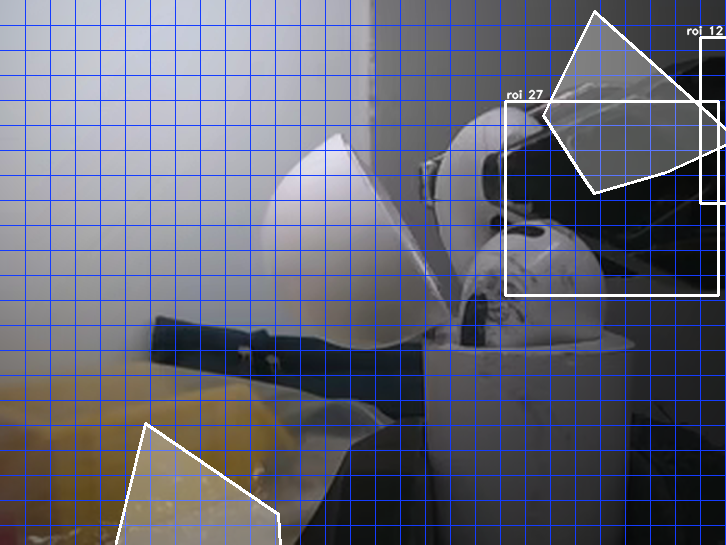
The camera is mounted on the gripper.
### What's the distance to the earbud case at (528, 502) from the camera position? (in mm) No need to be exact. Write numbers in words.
seventy-five millimetres

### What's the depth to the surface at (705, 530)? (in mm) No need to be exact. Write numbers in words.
sixty-five millimetres

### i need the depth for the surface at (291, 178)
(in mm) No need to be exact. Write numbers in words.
ninety-two millimetres

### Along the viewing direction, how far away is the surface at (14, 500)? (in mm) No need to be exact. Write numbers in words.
four hundred eighty-eight millimetres

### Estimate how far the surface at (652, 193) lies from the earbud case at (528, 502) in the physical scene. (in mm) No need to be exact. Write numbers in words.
fifty millimetres

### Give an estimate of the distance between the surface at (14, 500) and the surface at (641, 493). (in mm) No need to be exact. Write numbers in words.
four hundred eighty millimetres

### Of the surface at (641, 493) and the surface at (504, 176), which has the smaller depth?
the surface at (641, 493)

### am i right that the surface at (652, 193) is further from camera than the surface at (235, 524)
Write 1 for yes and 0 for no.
0

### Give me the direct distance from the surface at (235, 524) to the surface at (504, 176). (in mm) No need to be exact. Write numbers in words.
four hundred forty-three millimetres

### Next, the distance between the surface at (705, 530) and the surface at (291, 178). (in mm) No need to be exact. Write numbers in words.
fifty-three millimetres

